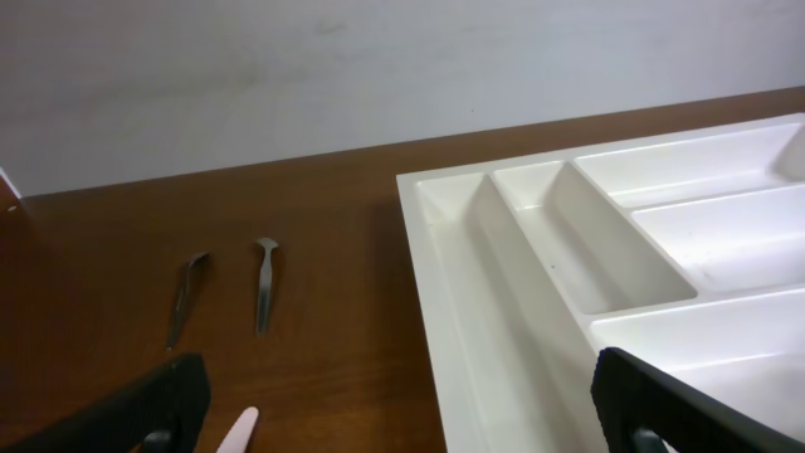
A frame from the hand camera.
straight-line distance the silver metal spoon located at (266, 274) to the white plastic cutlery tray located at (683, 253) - 374 mm
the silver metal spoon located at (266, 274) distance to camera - 386 mm
